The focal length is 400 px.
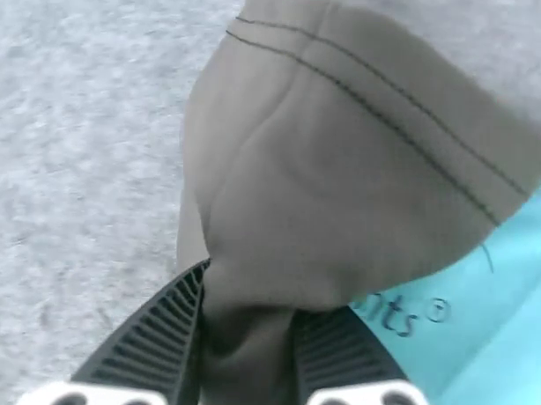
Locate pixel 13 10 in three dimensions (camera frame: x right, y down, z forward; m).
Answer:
(-0.167, -0.125, 0.260)

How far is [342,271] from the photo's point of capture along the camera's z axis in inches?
4.01

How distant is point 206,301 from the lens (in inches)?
4.31

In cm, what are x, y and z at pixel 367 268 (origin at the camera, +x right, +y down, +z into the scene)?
(2.5, 1.7, 10.2)

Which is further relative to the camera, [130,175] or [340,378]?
[130,175]

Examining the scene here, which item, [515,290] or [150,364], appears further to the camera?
[515,290]

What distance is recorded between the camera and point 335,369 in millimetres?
86

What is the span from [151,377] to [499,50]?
0.264 m

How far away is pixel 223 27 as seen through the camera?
251mm

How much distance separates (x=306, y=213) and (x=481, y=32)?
21.4 cm

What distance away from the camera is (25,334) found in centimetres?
26.2

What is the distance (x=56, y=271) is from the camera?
260 mm

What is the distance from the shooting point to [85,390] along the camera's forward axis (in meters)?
0.074

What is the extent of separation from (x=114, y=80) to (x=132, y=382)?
0.222 meters

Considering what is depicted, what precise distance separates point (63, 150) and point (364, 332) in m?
0.234

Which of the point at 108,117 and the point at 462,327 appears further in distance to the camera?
the point at 108,117

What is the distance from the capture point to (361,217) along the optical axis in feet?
0.333
